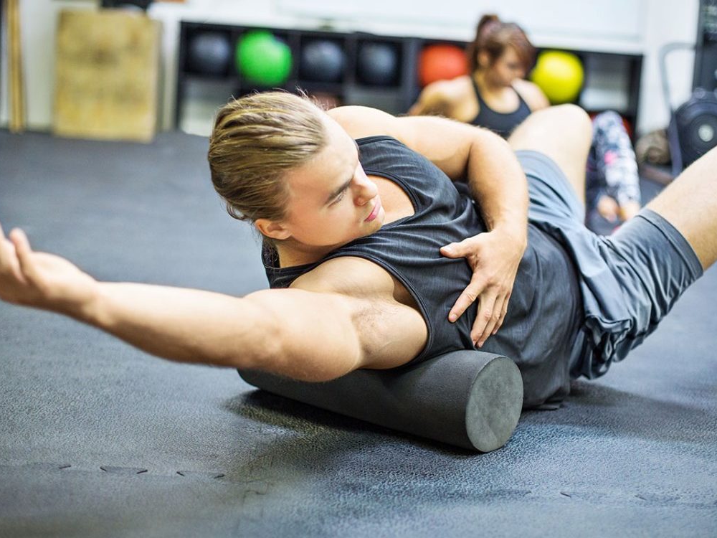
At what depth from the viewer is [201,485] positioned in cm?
138

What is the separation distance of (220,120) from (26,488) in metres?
0.61

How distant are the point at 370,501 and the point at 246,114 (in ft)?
1.96

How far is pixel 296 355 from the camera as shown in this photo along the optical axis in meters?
1.20

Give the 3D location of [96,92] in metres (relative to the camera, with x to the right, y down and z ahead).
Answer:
(-1.94, -1.31, 6.84)

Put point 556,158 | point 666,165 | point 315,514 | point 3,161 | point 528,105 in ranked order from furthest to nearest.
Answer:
1. point 666,165
2. point 3,161
3. point 528,105
4. point 556,158
5. point 315,514

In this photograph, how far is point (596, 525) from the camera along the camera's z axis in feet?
4.20

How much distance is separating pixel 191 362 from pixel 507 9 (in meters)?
6.70

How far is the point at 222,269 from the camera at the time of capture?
3.01 meters

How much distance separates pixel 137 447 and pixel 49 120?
6.43m

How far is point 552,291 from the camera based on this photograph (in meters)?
1.72

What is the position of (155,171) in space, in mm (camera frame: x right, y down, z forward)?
(-1170, -566, 5315)

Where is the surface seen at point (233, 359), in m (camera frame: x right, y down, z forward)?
(-0.15, 0.11, 1.13)

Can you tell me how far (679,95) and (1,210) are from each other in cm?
542

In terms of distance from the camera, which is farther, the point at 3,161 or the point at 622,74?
the point at 622,74

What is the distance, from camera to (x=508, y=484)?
1414mm

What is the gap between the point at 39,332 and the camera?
7.16 ft

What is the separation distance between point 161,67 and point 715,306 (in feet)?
18.0

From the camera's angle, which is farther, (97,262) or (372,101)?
(372,101)

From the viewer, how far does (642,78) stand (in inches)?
287

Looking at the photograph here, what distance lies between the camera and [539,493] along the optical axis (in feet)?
4.54

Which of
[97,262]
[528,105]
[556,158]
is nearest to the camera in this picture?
[556,158]

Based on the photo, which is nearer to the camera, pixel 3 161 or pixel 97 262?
pixel 97 262
